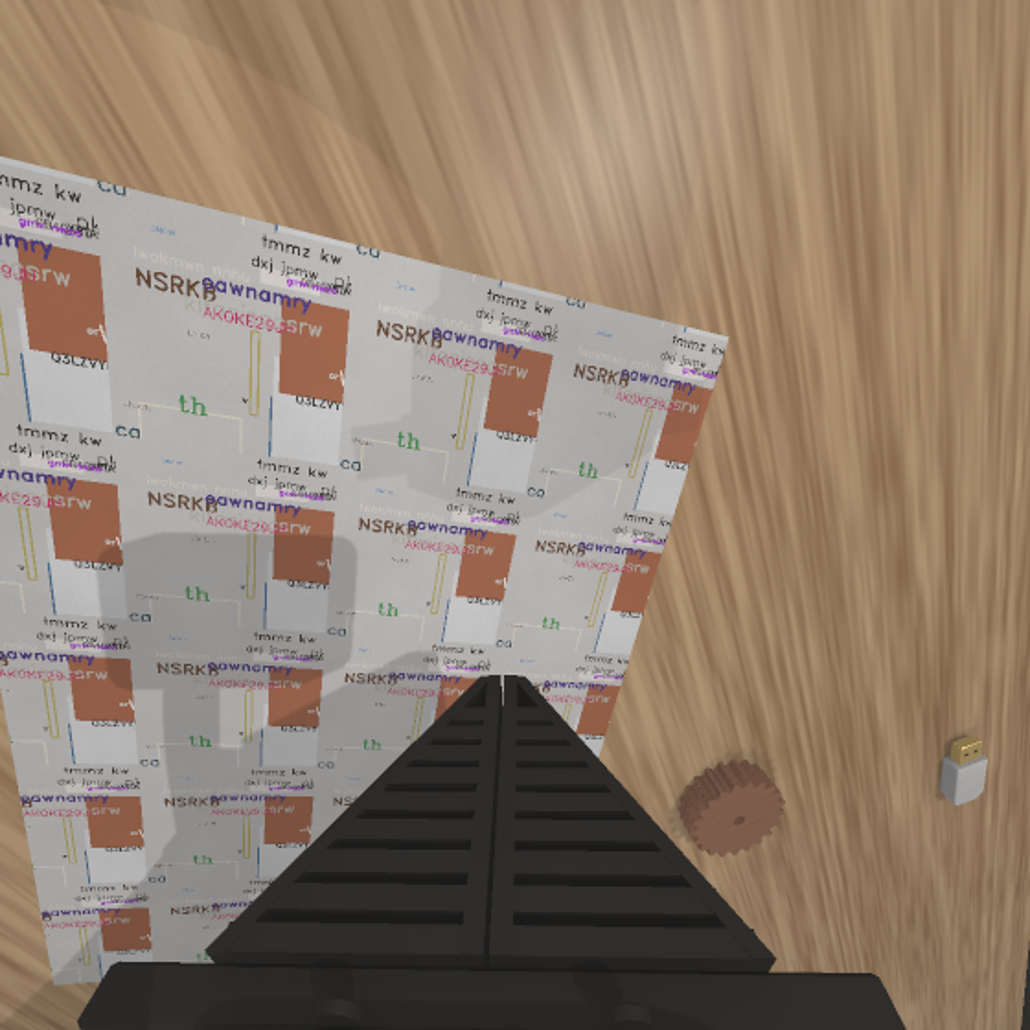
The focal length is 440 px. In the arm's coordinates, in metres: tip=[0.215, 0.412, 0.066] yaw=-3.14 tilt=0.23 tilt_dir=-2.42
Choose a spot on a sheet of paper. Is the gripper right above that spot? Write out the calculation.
Sheet of paper: pixel (289, 534)
Spot straight below the gripper: (483, 586)
Offset right in the picture ~ -0.060 m
Offset up in the picture ~ 0.024 m
Picture right, in the arm's axes = (cos(yaw), sin(yaw)) = (cos(-3.14), sin(-3.14)) = (-1.000, -0.002)
Picture up, in the arm's axes = (-sin(yaw), cos(yaw)) = (0.002, -1.000)
Move = offset right * picture right + offset up * picture up = -0.060 * (-1.000, -0.002) + 0.024 * (0.002, -1.000) = (0.060, -0.024) m
Goal = tip + move = (0.215, 0.412) + (0.060, -0.024) = (0.275, 0.388) m
Length of the move = sqrt(0.060**2 + (-0.024)**2) = 0.065 m
Lined up (within 0.02 m)? 0.065 >= 0.02, so no
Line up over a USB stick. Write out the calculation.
USB stick: pixel (964, 771)
Spot straight below the gripper: (483, 586)
Offset right in the picture ~ 0.240 m
Offset up in the picture ~ -0.124 m
Picture right, in the arm's axes = (cos(yaw), sin(yaw)) = (cos(-3.14), sin(-3.14)) = (-1.000, -0.002)
Picture up, in the arm's axes = (-sin(yaw), cos(yaw)) = (0.002, -1.000)
Move = offset right * picture right + offset up * picture up = 0.240 * (-1.000, -0.002) + (-0.124) * (0.002, -1.000) = (-0.240, 0.124) m
Goal = tip + move = (0.215, 0.412) + (-0.240, 0.124) = (-0.025, 0.536) m
Length of the move = sqrt((-0.240)**2 + 0.124**2) = 0.270 m
Lined up already (within 0.02 m)? 0.270 >= 0.02, so no
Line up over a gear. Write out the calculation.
Gear: pixel (731, 808)
Spot straight below the gripper: (483, 586)
Offset right in the picture ~ 0.106 m
Offset up in the picture ~ -0.114 m
Picture right, in the arm's axes = (cos(yaw), sin(yaw)) = (cos(-3.14), sin(-3.14)) = (-1.000, -0.002)
Picture up, in the arm's axes = (-sin(yaw), cos(yaw)) = (0.002, -1.000)
Move = offset right * picture right + offset up * picture up = 0.106 * (-1.000, -0.002) + (-0.114) * (0.002, -1.000) = (-0.106, 0.114) m
Goal = tip + move = (0.215, 0.412) + (-0.106, 0.114) = (0.109, 0.526) m
Length of the move = sqrt((-0.106)**2 + 0.114**2) = 0.156 m
Lined up already (within 0.02 m)? 0.156 >= 0.02, so no
